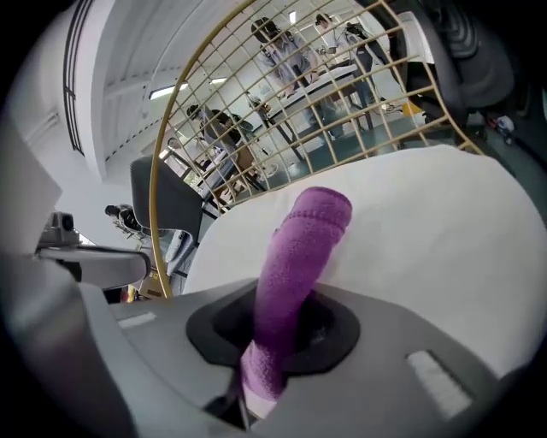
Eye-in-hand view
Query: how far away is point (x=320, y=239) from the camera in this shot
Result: Looks like 7.0 centimetres.
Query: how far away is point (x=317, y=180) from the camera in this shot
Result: Looks like 17.1 centimetres.
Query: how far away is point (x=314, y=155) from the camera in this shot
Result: Looks like 112.1 centimetres.
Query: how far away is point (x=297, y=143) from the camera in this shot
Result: Looks like 17.8 centimetres.
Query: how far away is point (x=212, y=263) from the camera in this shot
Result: Looks like 18.1 centimetres.
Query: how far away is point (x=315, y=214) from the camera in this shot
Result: Looks like 7.6 centimetres.
